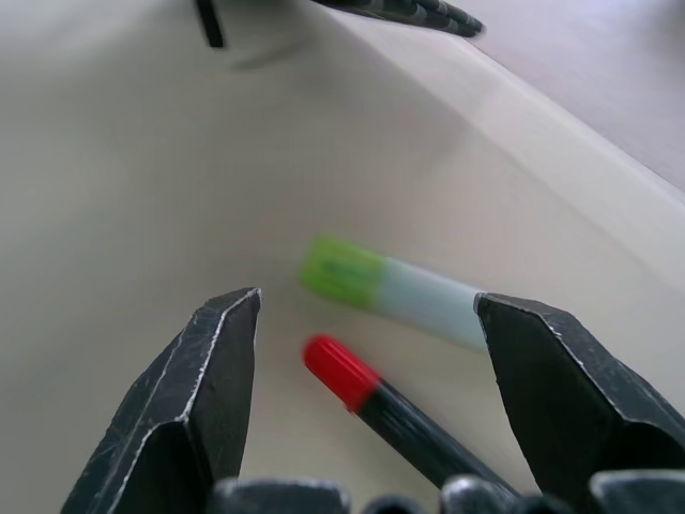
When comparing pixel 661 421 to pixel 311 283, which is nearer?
pixel 661 421

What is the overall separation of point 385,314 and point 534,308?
11.1cm

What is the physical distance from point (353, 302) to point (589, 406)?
0.13 metres

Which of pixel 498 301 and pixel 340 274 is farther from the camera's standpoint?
pixel 340 274

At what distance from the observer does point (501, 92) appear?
9.90 inches

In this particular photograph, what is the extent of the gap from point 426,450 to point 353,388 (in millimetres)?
36

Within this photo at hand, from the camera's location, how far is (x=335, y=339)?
18.4 centimetres

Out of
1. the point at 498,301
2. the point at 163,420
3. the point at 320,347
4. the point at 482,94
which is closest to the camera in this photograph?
the point at 163,420

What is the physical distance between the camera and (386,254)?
200mm

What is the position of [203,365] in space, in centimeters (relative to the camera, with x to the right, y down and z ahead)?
(-2.0, 1.6, 6.4)

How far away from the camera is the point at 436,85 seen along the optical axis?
0.25 m

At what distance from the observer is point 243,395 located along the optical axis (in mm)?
79

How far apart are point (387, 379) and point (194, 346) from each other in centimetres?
12.4

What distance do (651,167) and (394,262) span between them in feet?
0.52

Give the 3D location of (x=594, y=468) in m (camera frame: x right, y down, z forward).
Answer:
(0.038, 0.031, 0.061)

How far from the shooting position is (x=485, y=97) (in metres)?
0.25

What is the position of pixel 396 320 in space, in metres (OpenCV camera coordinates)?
(0.027, 0.028, 0.187)

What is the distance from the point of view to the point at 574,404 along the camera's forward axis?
0.07 m

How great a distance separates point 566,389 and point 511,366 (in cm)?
1.8

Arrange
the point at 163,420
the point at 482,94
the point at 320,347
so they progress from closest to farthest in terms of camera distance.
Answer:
the point at 163,420, the point at 320,347, the point at 482,94

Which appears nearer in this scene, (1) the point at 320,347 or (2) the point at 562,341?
(2) the point at 562,341

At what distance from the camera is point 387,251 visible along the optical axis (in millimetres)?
201

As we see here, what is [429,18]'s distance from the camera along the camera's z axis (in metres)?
0.19
